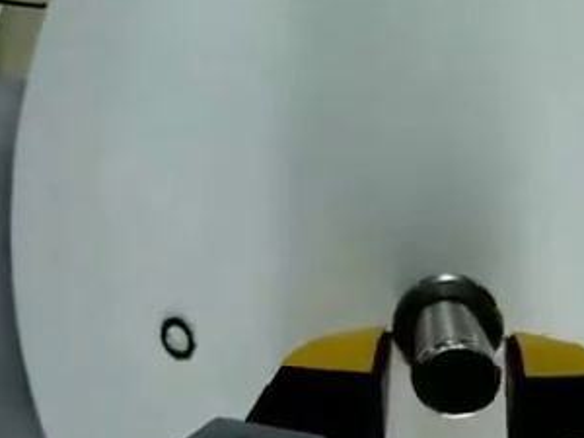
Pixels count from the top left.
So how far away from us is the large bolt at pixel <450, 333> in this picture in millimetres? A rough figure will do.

It's 89 mm away.

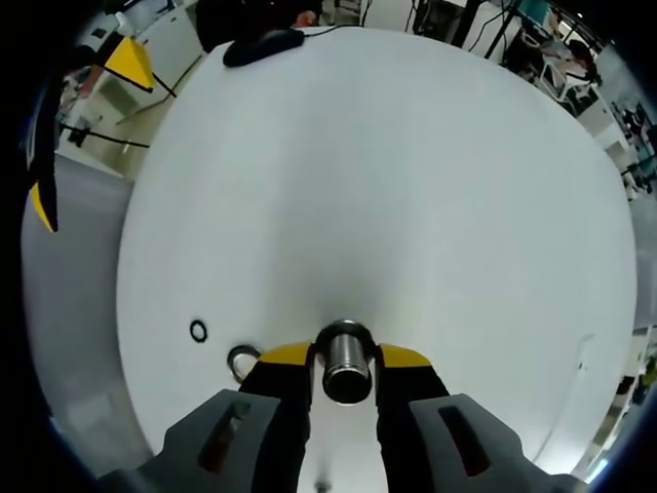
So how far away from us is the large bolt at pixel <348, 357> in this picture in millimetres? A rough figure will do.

It's 85 mm away.

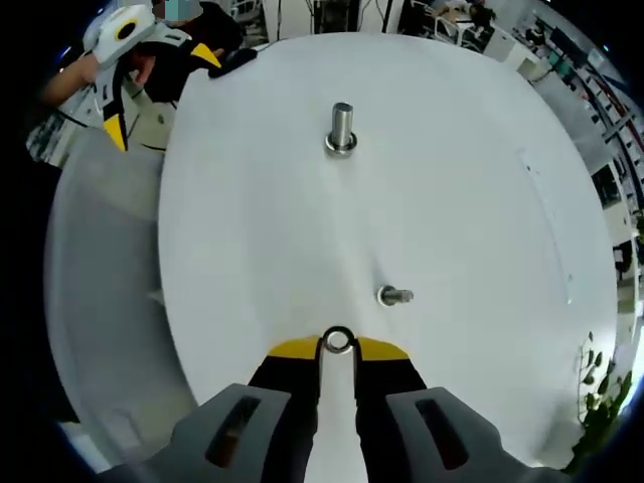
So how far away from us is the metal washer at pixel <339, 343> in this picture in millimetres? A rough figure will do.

It's 129 mm away.

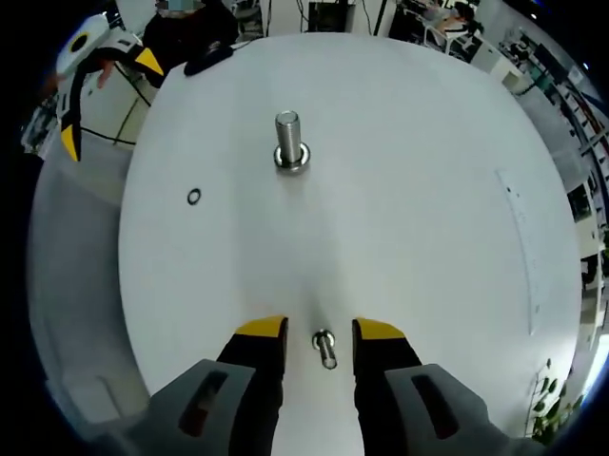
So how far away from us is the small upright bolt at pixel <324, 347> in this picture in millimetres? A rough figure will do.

It's 134 mm away.

